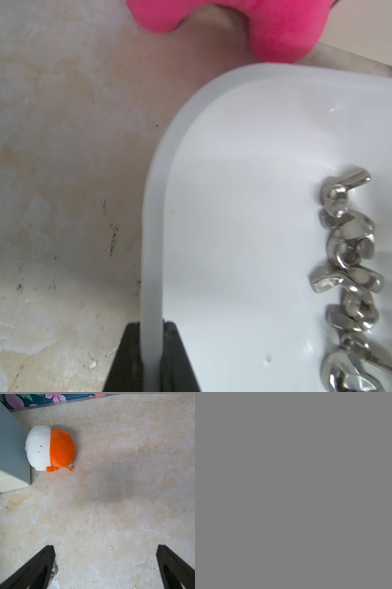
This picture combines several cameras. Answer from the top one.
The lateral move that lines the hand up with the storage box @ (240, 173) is forty-nine millimetres to the right.
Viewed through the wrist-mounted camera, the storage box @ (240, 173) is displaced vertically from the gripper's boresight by twenty millimetres up.
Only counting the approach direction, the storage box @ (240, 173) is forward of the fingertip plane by eighty-one millimetres.
